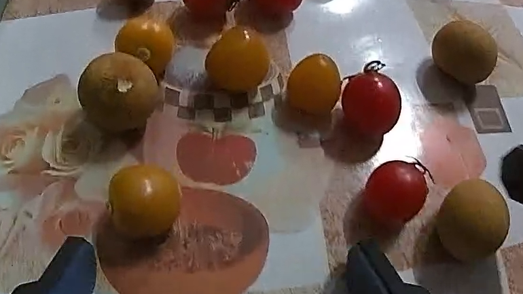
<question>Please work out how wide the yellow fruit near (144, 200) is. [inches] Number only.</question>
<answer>0.8</answer>
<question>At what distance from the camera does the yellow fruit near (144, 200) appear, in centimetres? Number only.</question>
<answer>11.1</answer>
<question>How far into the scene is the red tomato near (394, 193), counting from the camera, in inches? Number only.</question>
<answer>4.5</answer>
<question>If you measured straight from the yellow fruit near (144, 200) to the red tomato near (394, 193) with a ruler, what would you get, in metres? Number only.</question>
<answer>0.072</answer>
